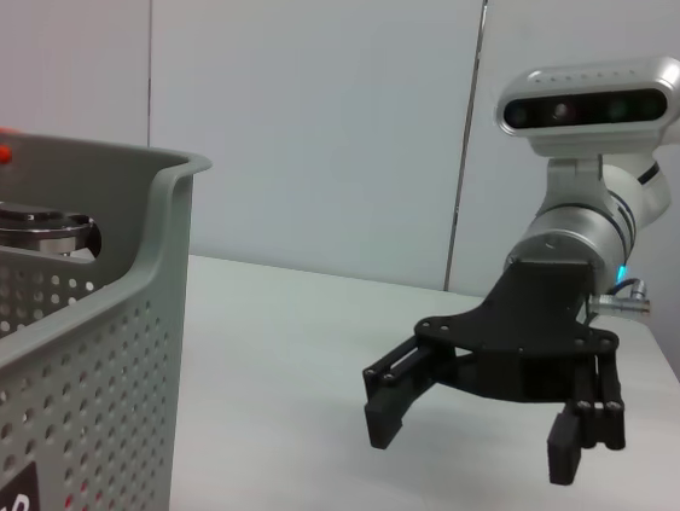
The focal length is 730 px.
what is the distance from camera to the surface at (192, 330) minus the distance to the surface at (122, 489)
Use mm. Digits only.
371
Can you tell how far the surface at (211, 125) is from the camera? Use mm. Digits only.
883
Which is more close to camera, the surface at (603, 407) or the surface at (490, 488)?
surface at (603, 407)
